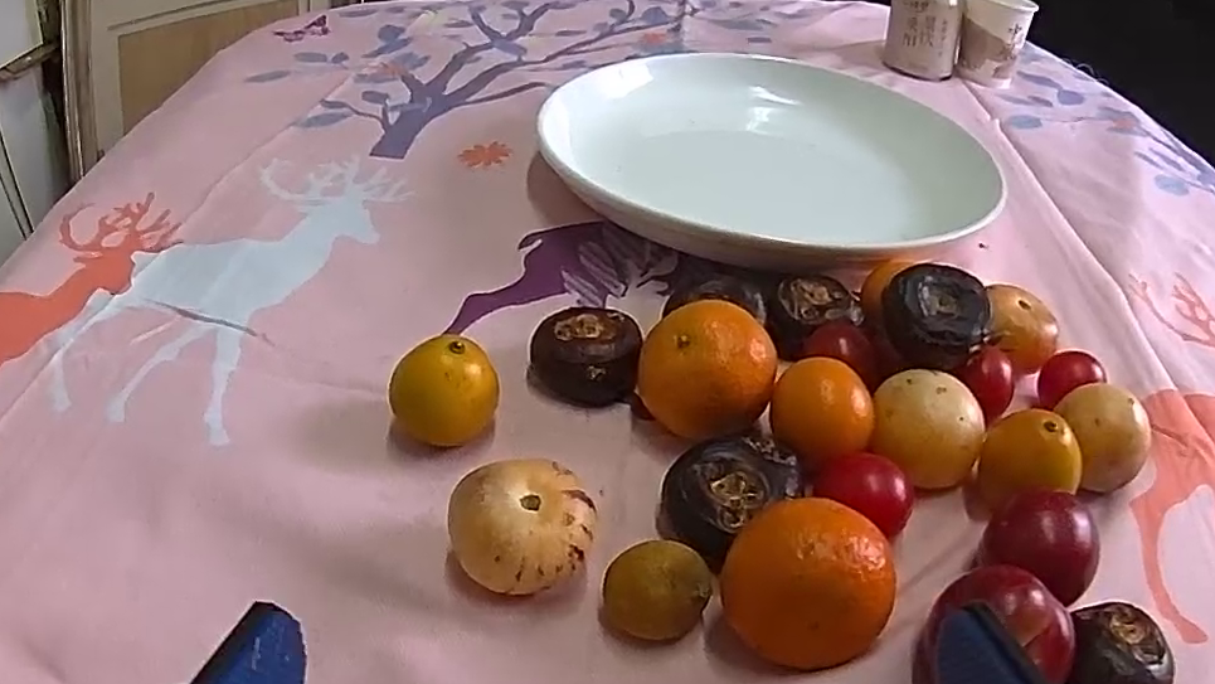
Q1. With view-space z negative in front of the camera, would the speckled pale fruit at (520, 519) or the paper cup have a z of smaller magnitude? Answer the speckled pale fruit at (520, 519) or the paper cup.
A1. the speckled pale fruit

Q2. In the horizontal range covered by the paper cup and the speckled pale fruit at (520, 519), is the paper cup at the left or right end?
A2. right

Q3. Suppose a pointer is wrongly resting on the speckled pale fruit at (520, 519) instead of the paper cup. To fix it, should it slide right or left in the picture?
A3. right

